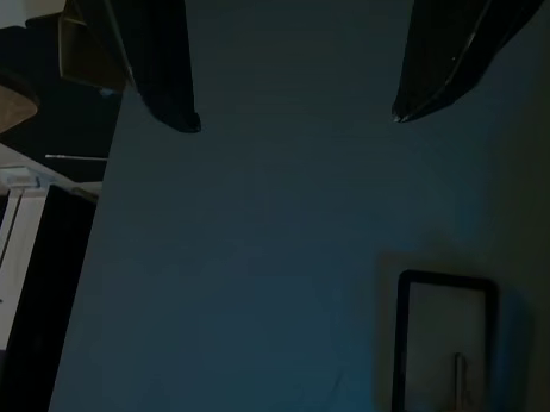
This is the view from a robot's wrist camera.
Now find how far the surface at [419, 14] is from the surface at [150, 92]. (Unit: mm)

About 54 mm.

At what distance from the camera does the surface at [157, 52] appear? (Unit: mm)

About 77 mm.

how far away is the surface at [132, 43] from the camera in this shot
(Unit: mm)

About 74 mm.

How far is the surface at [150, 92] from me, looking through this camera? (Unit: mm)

About 87 mm.

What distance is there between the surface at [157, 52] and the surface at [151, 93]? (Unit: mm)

About 12 mm.

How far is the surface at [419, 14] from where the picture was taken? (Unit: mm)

About 94 mm.

